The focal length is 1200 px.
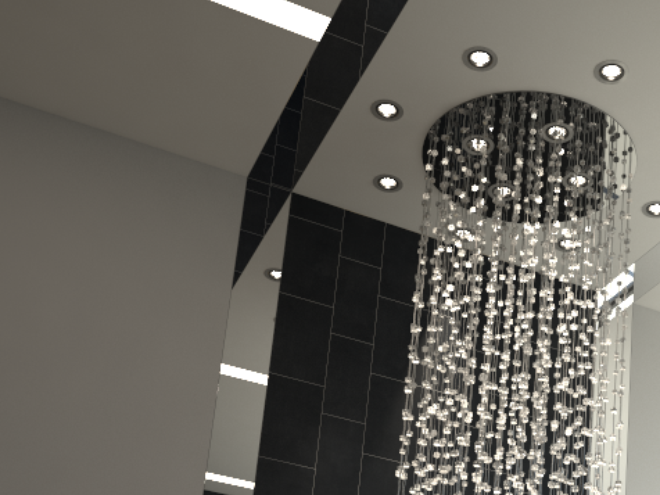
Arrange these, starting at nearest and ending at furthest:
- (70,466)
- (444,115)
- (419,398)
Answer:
(70,466), (444,115), (419,398)

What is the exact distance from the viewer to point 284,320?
25.6ft

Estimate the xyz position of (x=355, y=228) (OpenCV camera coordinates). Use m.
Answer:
(0.17, -0.12, 8.30)

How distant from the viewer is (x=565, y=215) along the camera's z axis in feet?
26.4

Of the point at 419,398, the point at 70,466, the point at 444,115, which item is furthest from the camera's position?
the point at 419,398

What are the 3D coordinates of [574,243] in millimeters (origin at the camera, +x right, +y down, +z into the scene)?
(1355, -36, 6807)

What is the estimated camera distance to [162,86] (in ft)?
24.7

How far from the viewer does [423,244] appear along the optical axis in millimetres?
7238

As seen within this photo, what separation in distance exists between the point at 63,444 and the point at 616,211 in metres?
3.75

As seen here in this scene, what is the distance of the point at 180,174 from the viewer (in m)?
8.02

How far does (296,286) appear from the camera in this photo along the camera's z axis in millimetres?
7942

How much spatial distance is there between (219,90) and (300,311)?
1372 millimetres

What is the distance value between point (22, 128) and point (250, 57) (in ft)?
5.02

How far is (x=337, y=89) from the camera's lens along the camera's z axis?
24.0ft

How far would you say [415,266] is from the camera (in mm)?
8331

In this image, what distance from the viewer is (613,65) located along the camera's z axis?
692 centimetres

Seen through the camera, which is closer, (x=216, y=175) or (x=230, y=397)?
(x=230, y=397)

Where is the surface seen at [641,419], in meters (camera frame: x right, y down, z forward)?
(2.22, 1.17, 8.44)

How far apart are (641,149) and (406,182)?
59.1 inches

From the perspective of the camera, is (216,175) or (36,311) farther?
(216,175)

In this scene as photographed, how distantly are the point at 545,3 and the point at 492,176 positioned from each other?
1491 millimetres

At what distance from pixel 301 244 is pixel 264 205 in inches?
13.1

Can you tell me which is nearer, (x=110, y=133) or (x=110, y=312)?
(x=110, y=312)
